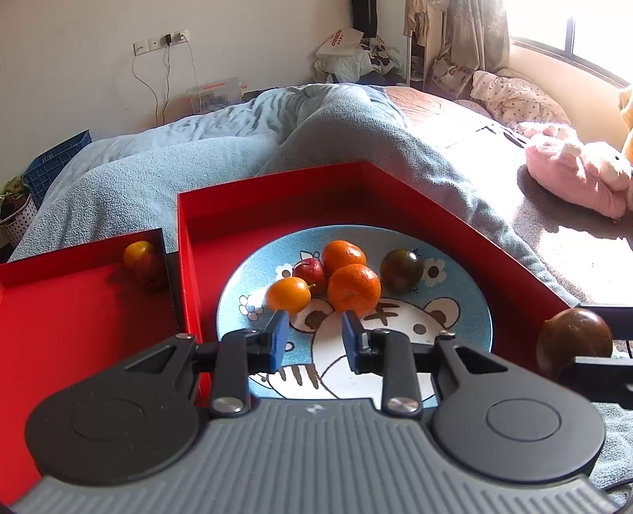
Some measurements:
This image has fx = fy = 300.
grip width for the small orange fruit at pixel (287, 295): 3.4 centimeters
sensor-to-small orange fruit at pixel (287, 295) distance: 21.5 centimeters
